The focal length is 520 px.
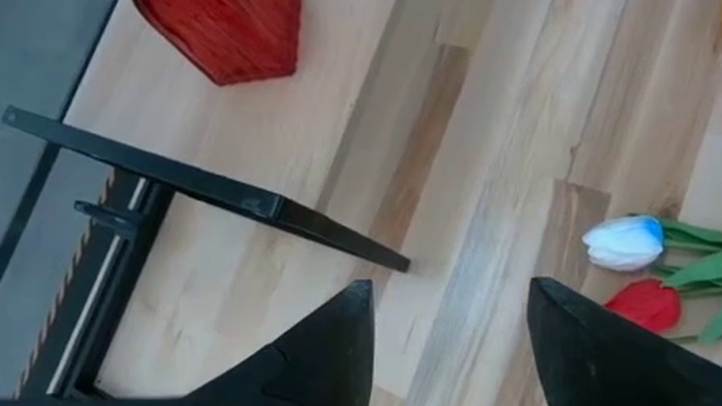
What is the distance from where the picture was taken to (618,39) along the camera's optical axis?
36.7cm

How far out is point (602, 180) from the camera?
0.347 meters

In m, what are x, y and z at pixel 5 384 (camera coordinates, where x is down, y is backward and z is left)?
(0.565, -1.701, 1.099)

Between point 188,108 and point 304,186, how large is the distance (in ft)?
0.307

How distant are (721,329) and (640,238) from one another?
0.236 ft

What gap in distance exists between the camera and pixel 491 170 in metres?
0.380

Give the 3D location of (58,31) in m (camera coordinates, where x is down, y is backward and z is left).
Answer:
(-0.631, -2.019, 1.106)

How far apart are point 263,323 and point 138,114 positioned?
18.8 centimetres

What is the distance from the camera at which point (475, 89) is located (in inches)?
15.79

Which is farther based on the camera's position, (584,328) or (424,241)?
(424,241)

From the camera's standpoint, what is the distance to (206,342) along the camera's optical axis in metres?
0.441

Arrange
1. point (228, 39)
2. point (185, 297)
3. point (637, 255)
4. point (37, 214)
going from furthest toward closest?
point (37, 214), point (185, 297), point (637, 255), point (228, 39)

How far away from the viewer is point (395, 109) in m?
0.424

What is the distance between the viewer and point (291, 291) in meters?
0.421

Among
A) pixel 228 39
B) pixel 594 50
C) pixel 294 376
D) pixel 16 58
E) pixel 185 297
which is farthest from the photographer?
pixel 16 58

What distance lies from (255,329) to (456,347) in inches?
6.48

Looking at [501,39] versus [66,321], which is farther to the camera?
[66,321]

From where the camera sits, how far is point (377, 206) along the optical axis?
41.0 centimetres

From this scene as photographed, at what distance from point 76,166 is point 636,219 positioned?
188.1cm

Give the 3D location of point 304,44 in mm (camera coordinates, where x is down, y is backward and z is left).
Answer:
(-86, -287, 30)

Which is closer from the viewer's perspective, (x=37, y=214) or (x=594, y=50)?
(x=594, y=50)

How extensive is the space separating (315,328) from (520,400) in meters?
0.300

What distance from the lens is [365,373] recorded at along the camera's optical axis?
9.2 cm
